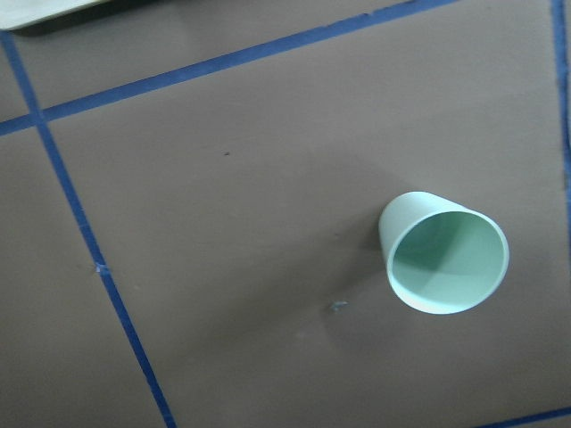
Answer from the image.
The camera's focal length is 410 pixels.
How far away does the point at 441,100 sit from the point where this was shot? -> Depth: 320 millimeters.
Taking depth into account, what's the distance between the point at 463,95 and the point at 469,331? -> 209 millimeters
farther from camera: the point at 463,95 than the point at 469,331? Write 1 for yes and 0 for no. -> 0
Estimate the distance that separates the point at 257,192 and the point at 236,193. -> It's about 17 millimeters.
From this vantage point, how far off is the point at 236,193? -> Roughly 344 millimeters.
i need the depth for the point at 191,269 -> Its depth is about 365 millimeters.
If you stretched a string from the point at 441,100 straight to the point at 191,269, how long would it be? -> Roughly 248 millimeters.
